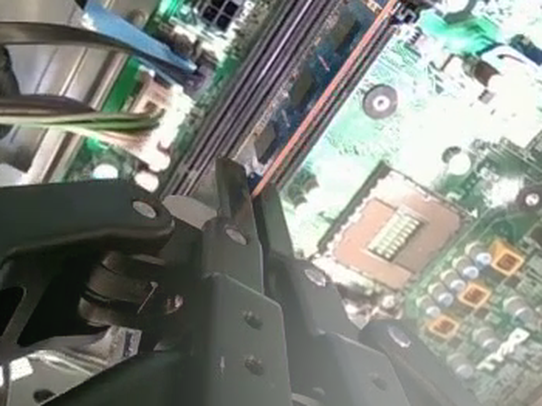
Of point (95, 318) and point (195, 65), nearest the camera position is point (95, 318).
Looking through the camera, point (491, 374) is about 28.5 centimeters away.
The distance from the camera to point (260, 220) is 14.0 centimeters.
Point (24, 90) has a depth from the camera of 20.3 centimeters.
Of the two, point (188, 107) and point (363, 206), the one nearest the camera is point (188, 107).
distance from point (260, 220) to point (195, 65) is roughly 6.5 centimeters
